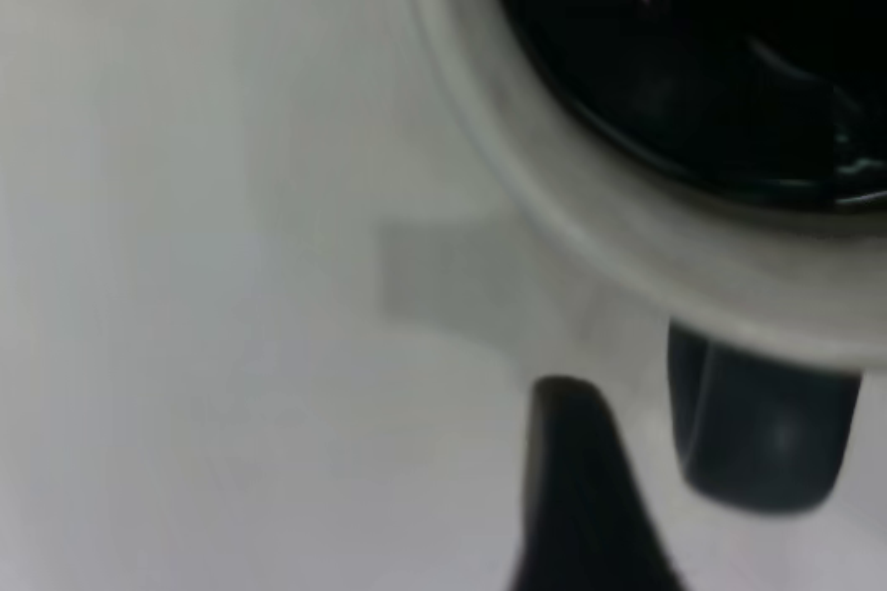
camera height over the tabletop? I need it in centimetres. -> The lens's height over the tabletop is 19.3 cm.
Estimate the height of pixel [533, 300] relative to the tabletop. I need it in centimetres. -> Relative to the tabletop, the height of pixel [533, 300] is 0.0 cm.
